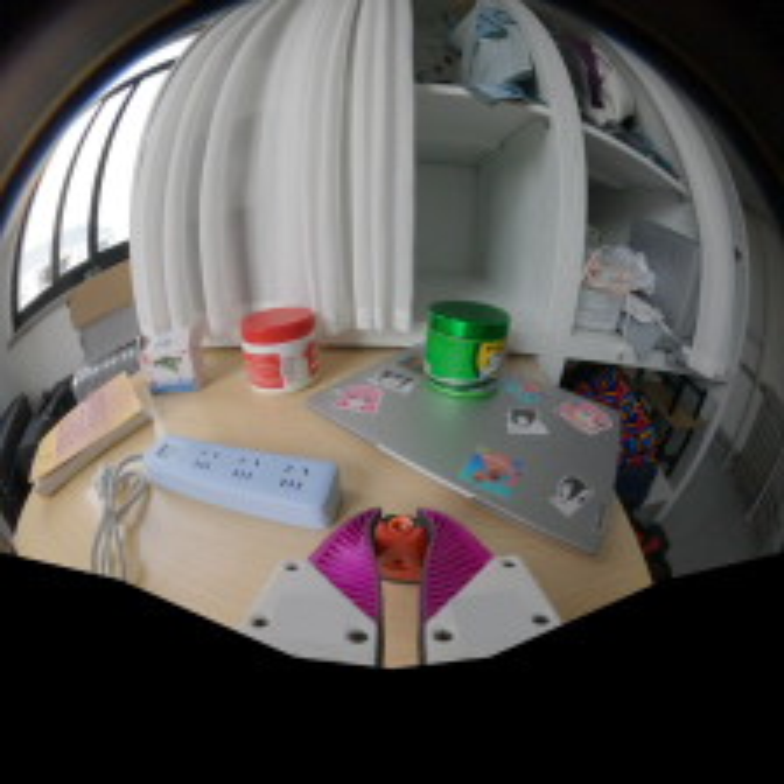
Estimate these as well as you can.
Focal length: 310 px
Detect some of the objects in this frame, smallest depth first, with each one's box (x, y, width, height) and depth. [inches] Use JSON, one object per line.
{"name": "blue power strip", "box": [144, 438, 196, 90], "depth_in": 7.7}
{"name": "silver laptop", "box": [308, 346, 312, 207], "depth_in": 9.5}
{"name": "green jar", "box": [424, 301, 87, 98], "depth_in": 11.5}
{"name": "red and white jar", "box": [242, 308, 76, 84], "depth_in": 12.9}
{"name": "cardboard box", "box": [136, 322, 70, 74], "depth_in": 13.5}
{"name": "colorful patterned bag", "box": [574, 368, 84, 98], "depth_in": 20.9}

